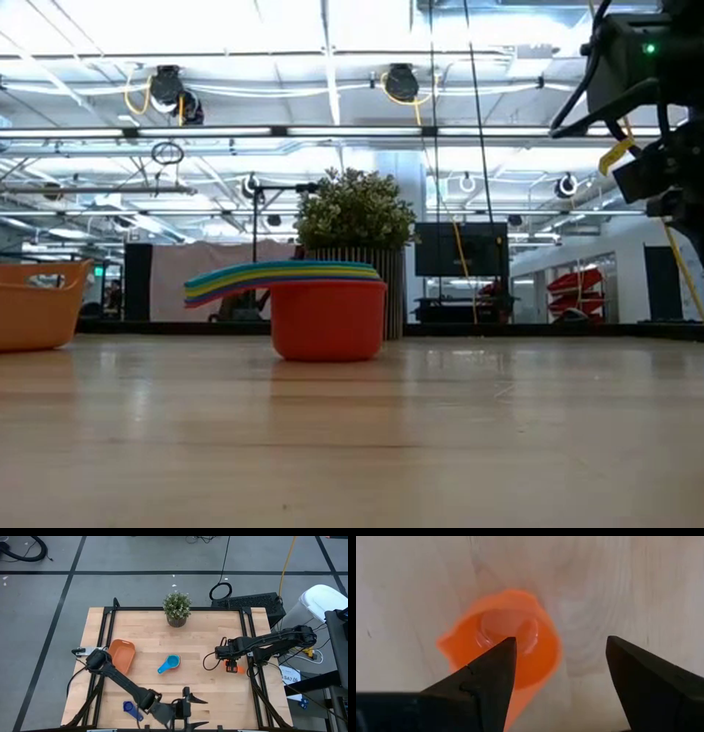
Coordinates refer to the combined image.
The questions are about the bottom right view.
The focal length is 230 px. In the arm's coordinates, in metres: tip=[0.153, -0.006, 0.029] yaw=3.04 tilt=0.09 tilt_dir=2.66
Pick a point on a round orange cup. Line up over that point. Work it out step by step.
Round orange cup: at (536, 663)
Going straight down, the gripper lands at: (551, 610)
Gap right in the image: about -0.011 m
Gap up in the image: about -0.025 m
Image right, in the arm's axes = (cos(yaw), sin(yaw)) = (cos(3.04), sin(3.04)) = (-0.995, 0.101)
Image up, in the arm's axes = (-sin(yaw), cos(yaw)) = (-0.101, -0.995)
Move = gap right * image right + gap up * image up = -0.011 * (-0.995, 0.101) + (-0.025) * (-0.101, -0.995) = (0.013, 0.024) m
Goal = tip + move = (0.153, -0.006) + (0.013, 0.024) = (0.166, 0.018) m
Distance to move = sqrt(0.013^2 + 0.024^2) = 0.027 m
Lined up before moving (within 0.02 m)? 0.027 >= 0.02, so no
